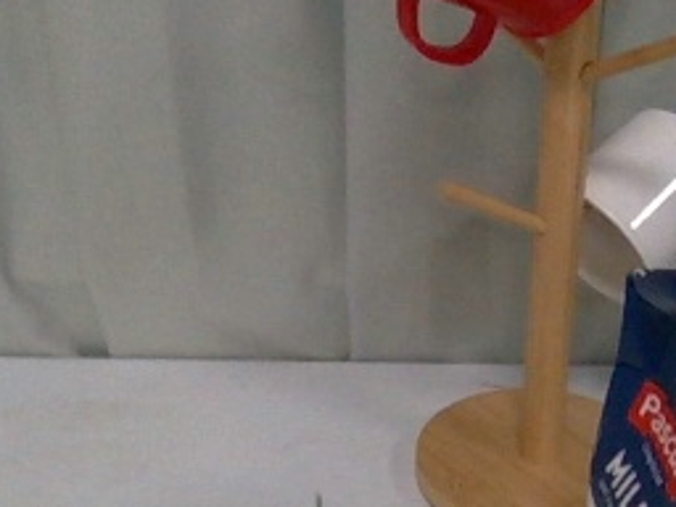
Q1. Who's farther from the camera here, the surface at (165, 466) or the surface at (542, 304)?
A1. The surface at (165, 466).

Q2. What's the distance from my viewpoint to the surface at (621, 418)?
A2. 329 mm.

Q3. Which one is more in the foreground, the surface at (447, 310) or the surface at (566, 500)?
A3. The surface at (566, 500).

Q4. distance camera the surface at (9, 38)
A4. 537 mm.

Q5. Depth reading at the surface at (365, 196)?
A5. 556 mm.

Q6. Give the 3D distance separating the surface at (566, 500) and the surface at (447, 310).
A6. 149 mm.

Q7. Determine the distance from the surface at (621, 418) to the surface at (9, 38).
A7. 359 mm.

